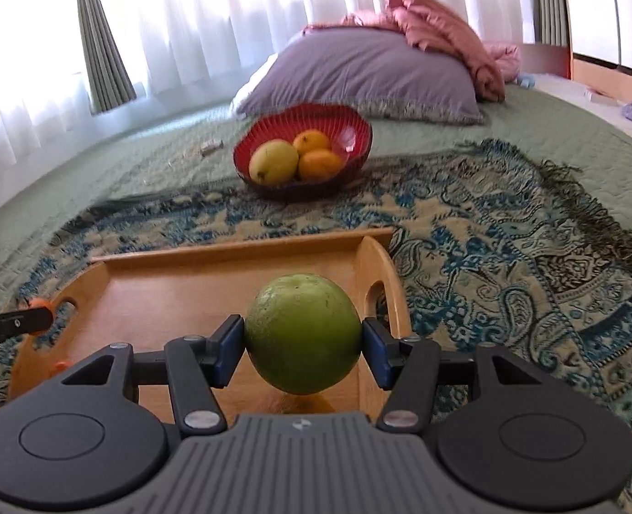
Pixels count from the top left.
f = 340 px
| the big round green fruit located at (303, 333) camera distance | 0.118 metres |
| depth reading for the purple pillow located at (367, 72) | 0.732 metres |
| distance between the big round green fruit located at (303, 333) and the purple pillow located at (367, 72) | 0.785 metres |
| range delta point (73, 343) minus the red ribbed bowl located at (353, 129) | -0.227 metres |
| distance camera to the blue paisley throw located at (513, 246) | 0.298 metres |
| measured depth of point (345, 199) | 0.443 metres |
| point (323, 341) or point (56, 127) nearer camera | point (323, 341) |
